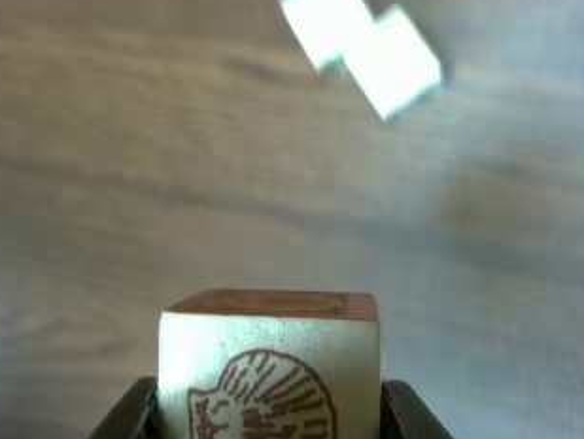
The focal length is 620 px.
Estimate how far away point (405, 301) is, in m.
0.28
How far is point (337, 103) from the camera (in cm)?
27.9
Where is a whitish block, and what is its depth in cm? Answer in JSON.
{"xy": [267, 379], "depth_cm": 7.9}
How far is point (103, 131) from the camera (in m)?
0.33
